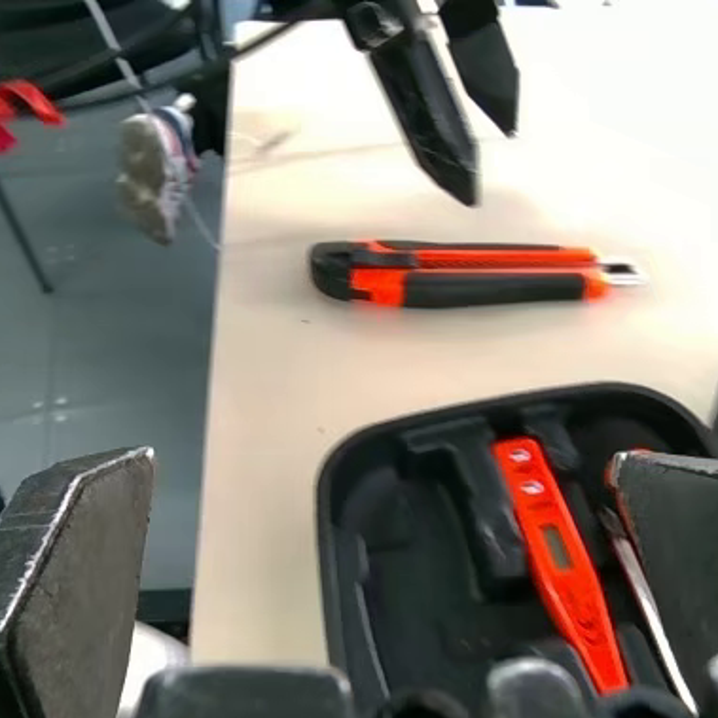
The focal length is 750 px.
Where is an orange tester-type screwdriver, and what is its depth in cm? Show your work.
Pixel: (559, 563)
Edge pixels: (534, 576), (586, 555)
Size in the image = √((586 - 534)² + (576 - 555)²) = 56 px
Real size ≈ 1.8 cm
Distance = focal length × real size / size in the image = 750 × 1.8 / 56 = 24.1 cm
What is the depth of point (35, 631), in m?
0.062
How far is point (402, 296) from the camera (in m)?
0.331
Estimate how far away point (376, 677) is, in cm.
22.1
